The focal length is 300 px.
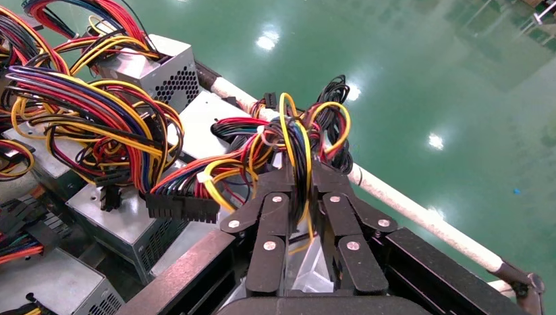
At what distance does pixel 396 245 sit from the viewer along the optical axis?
8.9cm

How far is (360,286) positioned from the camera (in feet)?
0.235

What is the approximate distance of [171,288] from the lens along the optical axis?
74 mm

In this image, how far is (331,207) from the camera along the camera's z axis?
0.345ft

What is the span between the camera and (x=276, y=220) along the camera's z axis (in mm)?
100

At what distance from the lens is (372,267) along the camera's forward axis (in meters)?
0.078

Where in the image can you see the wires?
(296, 135)
